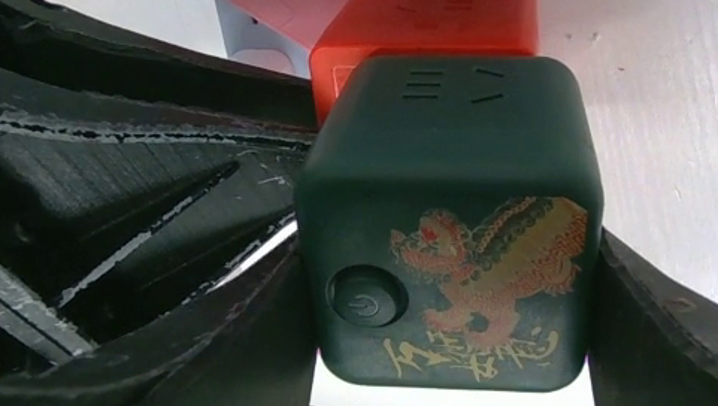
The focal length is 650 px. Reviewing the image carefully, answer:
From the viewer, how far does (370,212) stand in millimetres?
116

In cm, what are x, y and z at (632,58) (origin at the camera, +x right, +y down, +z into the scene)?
(9.8, -5.2, 21.8)

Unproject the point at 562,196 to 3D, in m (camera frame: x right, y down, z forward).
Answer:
(0.035, -0.001, 0.107)

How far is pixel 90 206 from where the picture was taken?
0.500ft

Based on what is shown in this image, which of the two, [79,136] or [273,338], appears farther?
[79,136]

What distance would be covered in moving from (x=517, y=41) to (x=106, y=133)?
3.82 inches

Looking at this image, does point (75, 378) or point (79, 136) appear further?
point (79, 136)

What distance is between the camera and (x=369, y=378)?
5.30 inches

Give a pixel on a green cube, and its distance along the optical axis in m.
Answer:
(453, 230), 0.114 m

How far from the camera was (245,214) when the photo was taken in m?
0.172

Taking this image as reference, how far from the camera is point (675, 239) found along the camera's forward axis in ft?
0.808

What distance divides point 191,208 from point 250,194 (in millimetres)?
14

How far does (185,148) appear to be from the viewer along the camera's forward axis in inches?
6.08

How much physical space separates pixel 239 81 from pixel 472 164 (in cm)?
9.0

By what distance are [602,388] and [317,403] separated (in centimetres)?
37.7

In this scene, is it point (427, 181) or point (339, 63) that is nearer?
point (427, 181)

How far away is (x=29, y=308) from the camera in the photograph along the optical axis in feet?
0.484

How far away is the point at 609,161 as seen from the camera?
0.244 meters
